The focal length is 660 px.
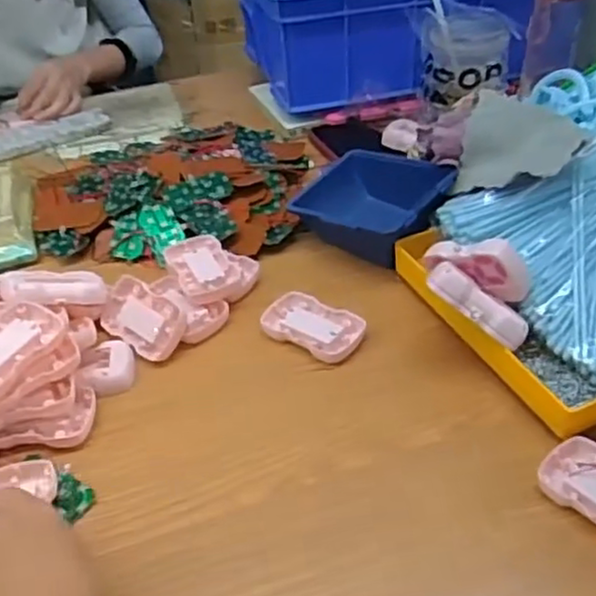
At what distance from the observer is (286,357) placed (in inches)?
22.54

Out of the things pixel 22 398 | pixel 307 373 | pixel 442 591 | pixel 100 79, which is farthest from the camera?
pixel 100 79

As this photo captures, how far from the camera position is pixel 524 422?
19.24 inches

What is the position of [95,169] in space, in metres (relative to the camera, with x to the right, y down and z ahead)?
(-0.238, -0.150, 0.795)

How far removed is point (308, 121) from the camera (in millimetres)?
880

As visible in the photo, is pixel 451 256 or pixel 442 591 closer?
pixel 442 591

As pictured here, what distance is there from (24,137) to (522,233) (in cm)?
68.2

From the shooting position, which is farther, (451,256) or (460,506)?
(451,256)

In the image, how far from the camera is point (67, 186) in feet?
2.55

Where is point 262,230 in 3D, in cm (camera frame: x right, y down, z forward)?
(-3.7, -7.1, 70.3)

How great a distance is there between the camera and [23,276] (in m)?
0.57

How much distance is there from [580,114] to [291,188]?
310 millimetres

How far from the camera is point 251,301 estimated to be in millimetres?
625

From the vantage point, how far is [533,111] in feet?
1.97

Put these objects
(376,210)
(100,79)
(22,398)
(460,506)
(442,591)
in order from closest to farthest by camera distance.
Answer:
(442,591) < (460,506) < (22,398) < (376,210) < (100,79)

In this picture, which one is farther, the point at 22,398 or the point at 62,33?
the point at 62,33

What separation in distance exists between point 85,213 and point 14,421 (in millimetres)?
301

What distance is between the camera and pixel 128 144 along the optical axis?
2.912 feet

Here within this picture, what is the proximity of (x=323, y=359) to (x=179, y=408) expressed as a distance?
12.8 cm

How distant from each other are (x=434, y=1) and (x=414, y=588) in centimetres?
64.1

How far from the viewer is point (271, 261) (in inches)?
26.81

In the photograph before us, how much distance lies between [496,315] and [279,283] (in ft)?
0.73

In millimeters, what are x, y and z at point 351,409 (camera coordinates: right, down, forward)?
(42, 88, 519)
